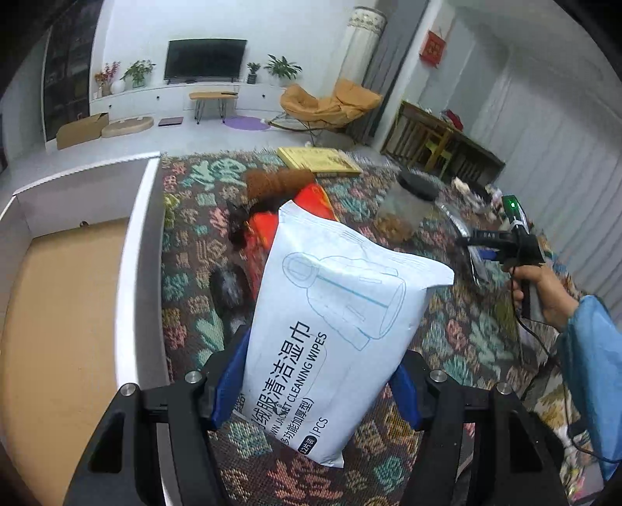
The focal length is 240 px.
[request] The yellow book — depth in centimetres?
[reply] 55.8cm.
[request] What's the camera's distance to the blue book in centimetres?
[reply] Blue book not found.
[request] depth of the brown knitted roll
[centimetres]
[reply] 35.6cm.
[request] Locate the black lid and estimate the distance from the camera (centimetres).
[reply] x=418, y=185, 37.6cm
